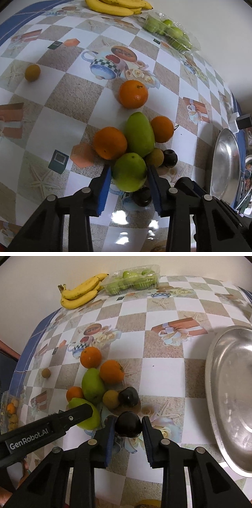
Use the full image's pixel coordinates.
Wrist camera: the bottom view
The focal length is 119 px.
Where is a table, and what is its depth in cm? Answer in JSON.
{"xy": [164, 364], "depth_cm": 17.0}
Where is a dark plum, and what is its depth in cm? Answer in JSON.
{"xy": [128, 424], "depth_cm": 11.2}
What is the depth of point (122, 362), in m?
0.196
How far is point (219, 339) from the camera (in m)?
0.121
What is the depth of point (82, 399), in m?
0.160
